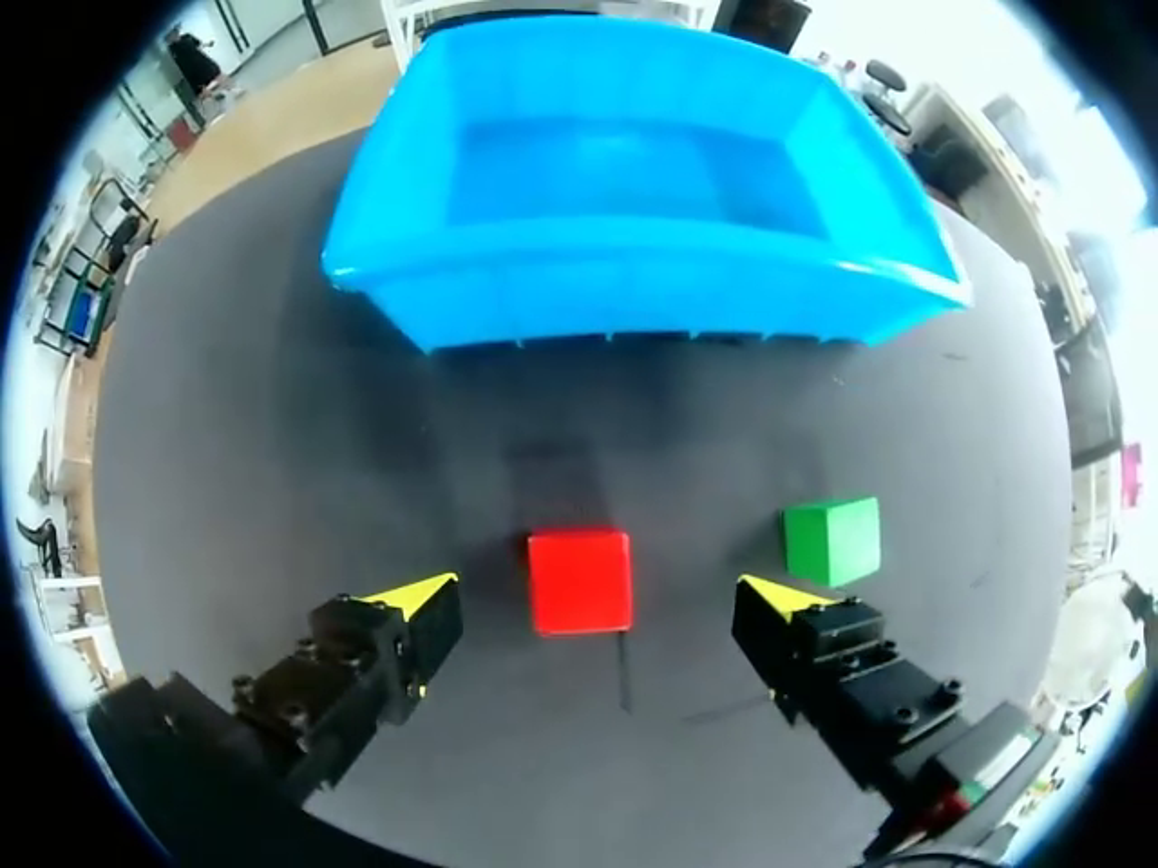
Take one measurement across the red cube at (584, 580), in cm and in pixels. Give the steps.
True span ≈ 2.9 cm
Edges: (531, 583), (631, 578)
Span in the image = √((631 - 531)² + (583 - 578)²) = 100 px
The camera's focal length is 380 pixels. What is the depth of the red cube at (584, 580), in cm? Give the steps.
Distance from the camera = focal length × true span / span in the image = 380 × 2.9 / 100 = 11.0 cm
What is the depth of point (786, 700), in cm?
6.0
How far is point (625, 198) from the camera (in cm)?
15.2
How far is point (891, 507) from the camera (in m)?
0.148
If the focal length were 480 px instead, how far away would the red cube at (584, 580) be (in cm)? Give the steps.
Distance from the camera = focal length × true span / span in the image = 480 × 2.9 / 100 = 13.9 cm
